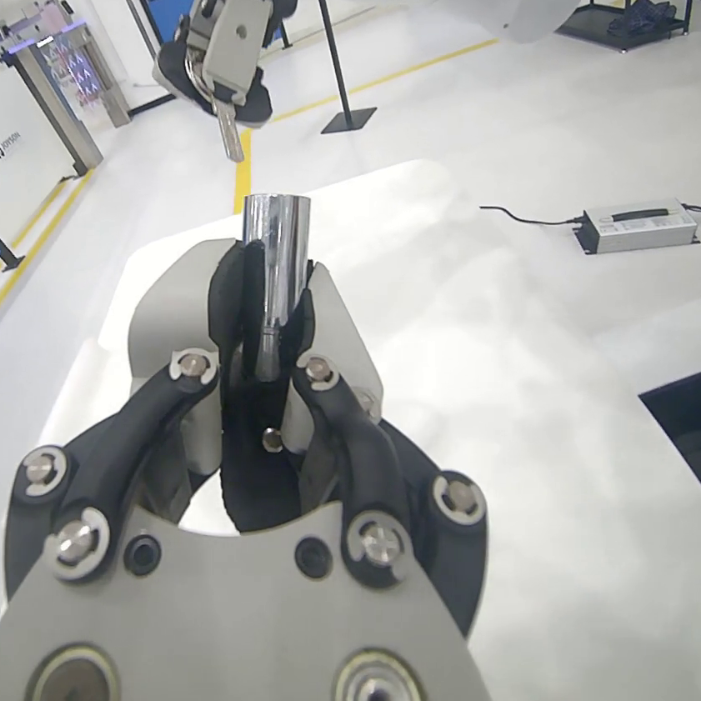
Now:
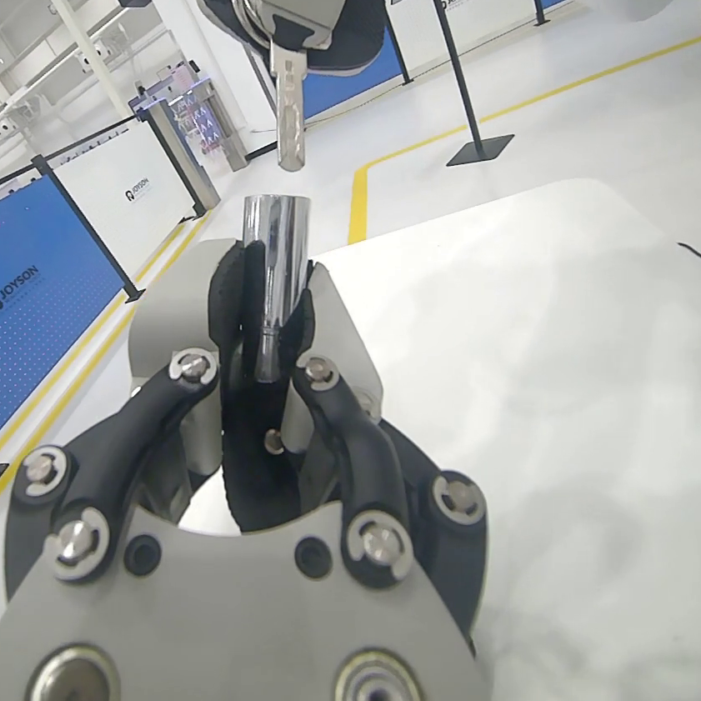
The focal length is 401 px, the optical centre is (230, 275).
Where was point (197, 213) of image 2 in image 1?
[78, 172]
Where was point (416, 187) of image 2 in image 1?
[295, 152]
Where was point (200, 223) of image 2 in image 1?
[82, 183]
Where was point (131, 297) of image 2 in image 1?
[8, 265]
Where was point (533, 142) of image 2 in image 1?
[395, 115]
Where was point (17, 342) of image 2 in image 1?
out of view
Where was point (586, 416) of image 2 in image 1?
[427, 352]
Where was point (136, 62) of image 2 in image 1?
out of view
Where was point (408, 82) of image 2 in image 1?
[287, 46]
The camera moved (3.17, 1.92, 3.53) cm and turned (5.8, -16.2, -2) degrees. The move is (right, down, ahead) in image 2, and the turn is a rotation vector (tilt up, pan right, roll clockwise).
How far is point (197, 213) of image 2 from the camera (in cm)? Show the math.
Match in image 1: (78, 172)
Lens distortion: small
Without the rotation = (78, 172) rotated by (-5.8, 16.2, 2) degrees = (202, 216)
Shift in x = 202 - 197 = 5 px, too small to triangulate
Depth ≈ 422.7 cm
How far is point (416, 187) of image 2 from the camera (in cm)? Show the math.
Match in image 1: (295, 152)
Lens distortion: small
Without the rotation = (295, 152) rotated by (-5.8, 16.2, 2) degrees = (421, 191)
Shift in x = 421 - 416 = 5 px, too small to triangulate
Depth ≈ 224.6 cm
